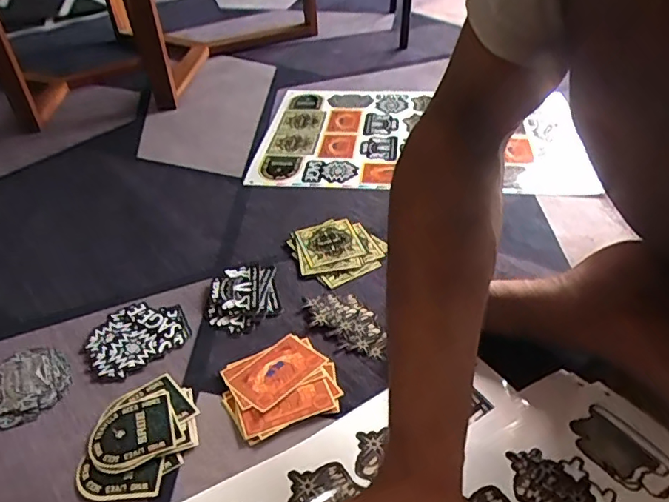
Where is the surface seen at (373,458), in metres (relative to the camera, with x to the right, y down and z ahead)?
(0.028, 0.149, 0.378)

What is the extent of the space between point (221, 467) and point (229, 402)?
0.193 ft

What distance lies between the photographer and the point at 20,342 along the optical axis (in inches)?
20.54

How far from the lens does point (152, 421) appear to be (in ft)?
1.46

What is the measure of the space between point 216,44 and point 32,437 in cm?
91.9

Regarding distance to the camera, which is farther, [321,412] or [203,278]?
[203,278]

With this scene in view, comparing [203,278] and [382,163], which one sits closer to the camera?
[203,278]

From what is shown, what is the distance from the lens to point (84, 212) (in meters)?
0.74

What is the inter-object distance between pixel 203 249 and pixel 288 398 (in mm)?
247

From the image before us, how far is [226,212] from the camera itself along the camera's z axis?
2.248ft

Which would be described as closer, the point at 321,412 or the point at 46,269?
the point at 321,412

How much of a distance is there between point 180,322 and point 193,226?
18.2cm

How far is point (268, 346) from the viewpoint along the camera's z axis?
1.658 ft

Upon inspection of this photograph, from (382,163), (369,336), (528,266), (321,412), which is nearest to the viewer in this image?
(321,412)

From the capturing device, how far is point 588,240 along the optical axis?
0.61 meters

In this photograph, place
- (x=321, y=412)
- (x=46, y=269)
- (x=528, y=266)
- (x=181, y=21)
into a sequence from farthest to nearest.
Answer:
(x=181, y=21)
(x=46, y=269)
(x=528, y=266)
(x=321, y=412)

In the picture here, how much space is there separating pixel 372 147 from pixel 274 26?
2.242ft

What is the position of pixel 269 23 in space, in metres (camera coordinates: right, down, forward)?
(-0.164, -0.576, 1.331)

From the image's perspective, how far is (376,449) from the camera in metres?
0.38

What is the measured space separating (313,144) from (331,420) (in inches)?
18.63

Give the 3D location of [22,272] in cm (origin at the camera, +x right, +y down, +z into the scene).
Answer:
(-36.9, 2.6, 62.3)

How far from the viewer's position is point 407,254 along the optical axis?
0.33m

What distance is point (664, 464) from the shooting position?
37.1 centimetres
